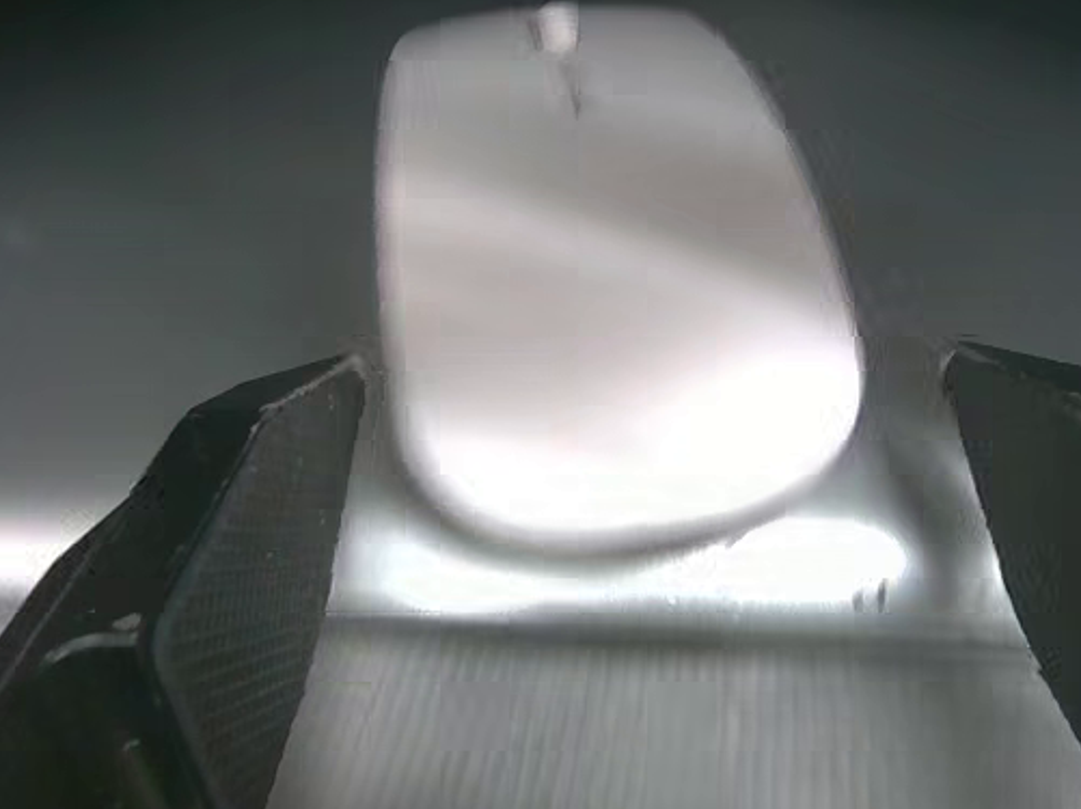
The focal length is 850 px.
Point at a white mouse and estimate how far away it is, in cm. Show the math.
Pixel: (603, 268)
Edges: (380, 304), (829, 240)
Apparent span = √((829 - 380)² + (304 - 240)²) = 454 px
True span ≈ 5.4 cm
Distance = focal length × true span / apparent span = 850 × 5.4 / 454 = 10.1 cm
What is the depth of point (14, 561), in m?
0.103
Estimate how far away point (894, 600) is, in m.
0.098
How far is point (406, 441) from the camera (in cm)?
9.1
